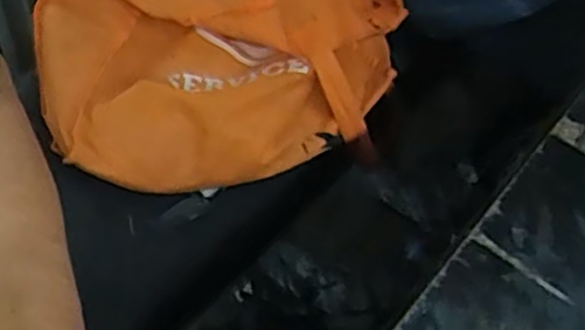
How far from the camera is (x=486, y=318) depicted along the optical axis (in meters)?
0.339

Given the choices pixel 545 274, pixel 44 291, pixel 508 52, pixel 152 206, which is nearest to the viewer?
pixel 44 291

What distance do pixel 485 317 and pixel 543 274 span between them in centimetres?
3.9

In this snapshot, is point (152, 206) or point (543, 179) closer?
point (543, 179)

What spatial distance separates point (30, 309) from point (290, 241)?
2.858ft

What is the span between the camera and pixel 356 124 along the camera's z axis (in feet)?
2.010

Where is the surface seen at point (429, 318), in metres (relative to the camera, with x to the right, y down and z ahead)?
(0.059, 0.067, 0.334)

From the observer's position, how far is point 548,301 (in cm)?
35.0

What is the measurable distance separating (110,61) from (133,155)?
0.309 feet

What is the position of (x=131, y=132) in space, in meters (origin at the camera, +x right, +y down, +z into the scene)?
(-0.128, -0.025, 0.552)

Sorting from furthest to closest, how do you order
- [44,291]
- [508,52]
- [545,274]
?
[508,52]
[545,274]
[44,291]

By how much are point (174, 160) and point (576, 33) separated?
1.120ft

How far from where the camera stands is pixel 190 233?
586mm

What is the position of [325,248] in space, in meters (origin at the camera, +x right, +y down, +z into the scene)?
(0.046, 0.126, 1.120)

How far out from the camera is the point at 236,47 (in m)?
0.601

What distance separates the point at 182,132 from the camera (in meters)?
0.555

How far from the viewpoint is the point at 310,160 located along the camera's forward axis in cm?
60.3

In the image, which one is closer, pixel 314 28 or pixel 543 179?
pixel 543 179

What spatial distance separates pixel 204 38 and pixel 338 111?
12.9 cm

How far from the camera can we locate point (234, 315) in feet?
3.563

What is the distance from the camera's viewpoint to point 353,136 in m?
0.617

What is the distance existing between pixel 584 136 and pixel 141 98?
0.315m
